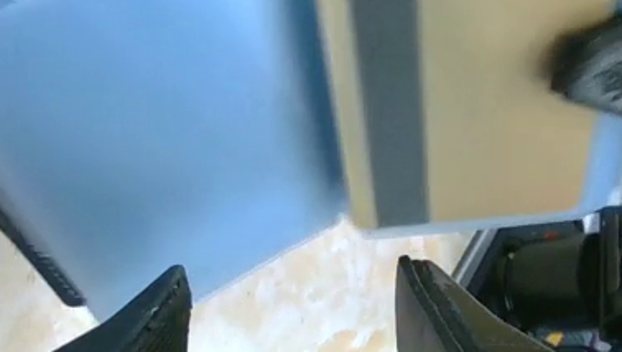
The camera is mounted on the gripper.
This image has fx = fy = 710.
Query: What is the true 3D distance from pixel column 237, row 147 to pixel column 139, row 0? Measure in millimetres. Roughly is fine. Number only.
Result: 41
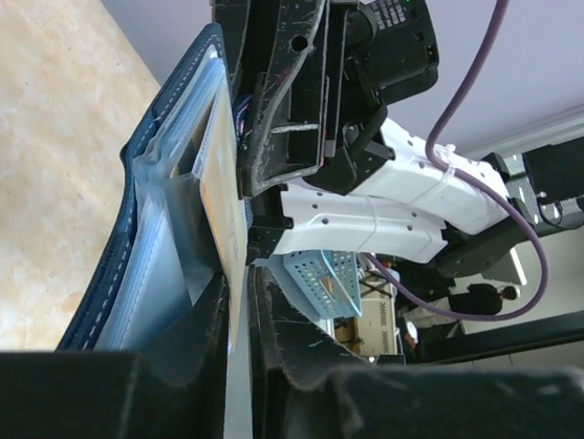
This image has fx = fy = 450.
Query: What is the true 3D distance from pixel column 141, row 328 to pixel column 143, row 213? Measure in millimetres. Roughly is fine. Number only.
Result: 27
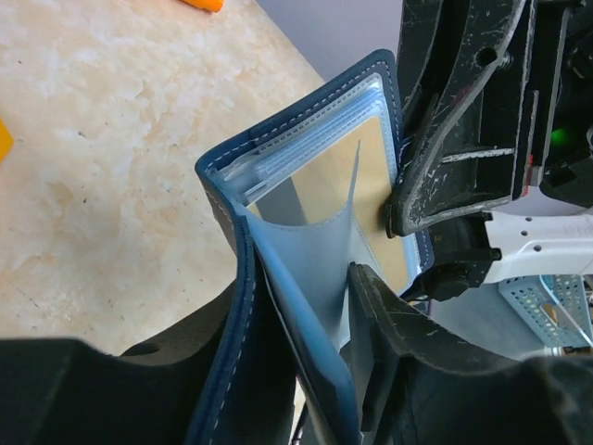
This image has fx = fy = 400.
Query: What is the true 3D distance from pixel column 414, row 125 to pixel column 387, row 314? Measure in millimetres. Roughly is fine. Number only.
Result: 92
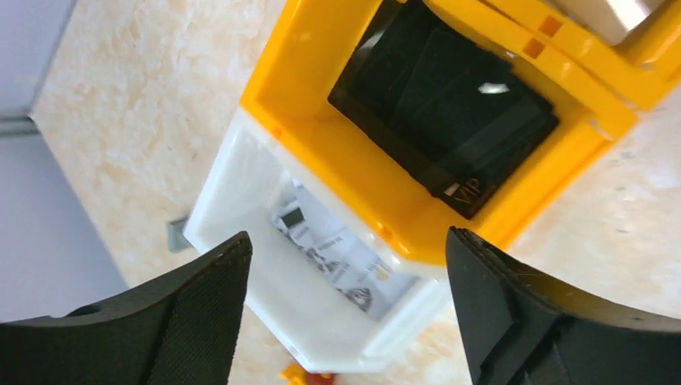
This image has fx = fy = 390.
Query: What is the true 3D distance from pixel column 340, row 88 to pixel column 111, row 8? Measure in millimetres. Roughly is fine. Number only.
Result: 297
